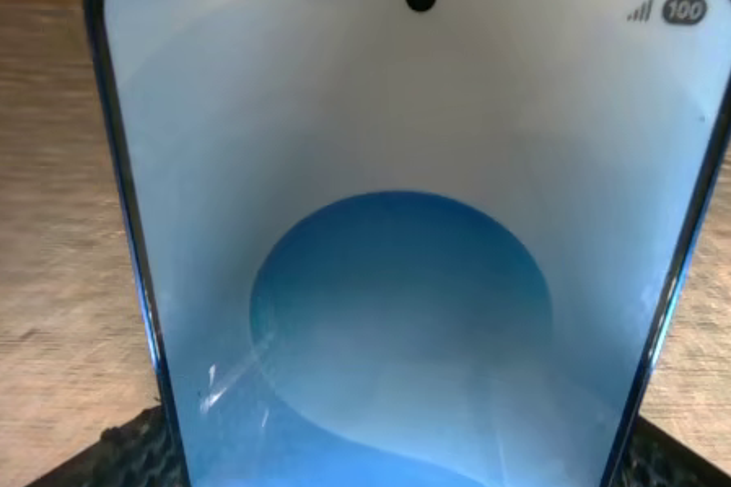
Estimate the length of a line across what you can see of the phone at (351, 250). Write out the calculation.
Real size: about 7.6 cm
Endpoints: (132, 250), (691, 250)
Size in pixels = 691 - 132 = 559 px
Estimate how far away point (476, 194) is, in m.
0.068
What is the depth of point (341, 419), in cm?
8.3
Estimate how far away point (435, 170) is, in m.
0.067
